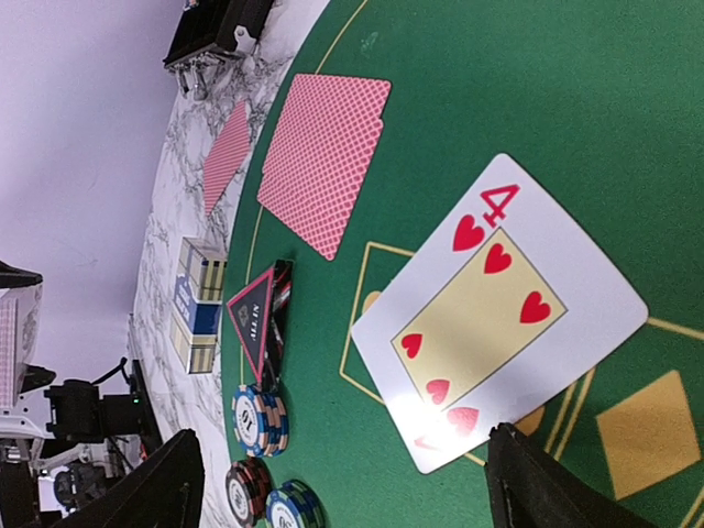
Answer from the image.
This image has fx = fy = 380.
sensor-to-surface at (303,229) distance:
7.1 inches
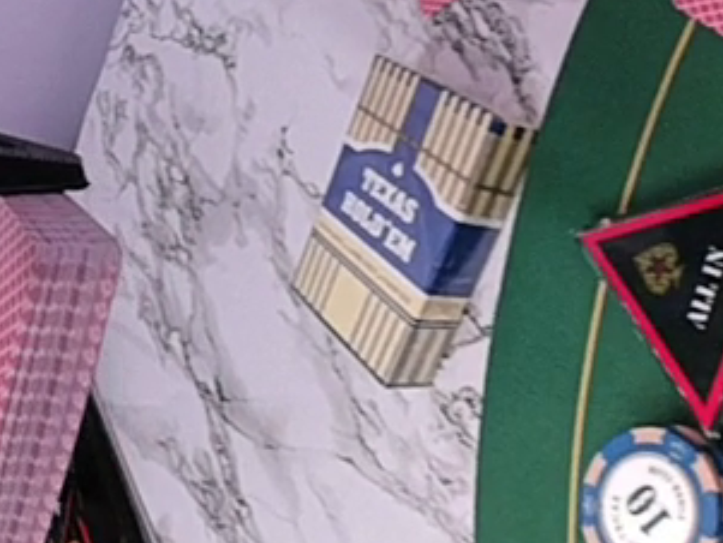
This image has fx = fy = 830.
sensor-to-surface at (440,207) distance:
9.6 inches
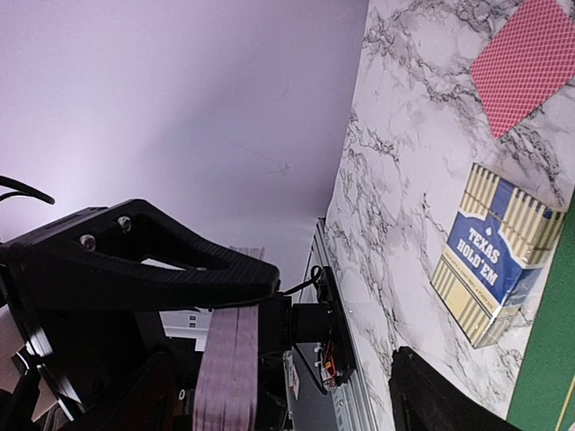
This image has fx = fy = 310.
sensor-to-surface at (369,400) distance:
11.9 inches
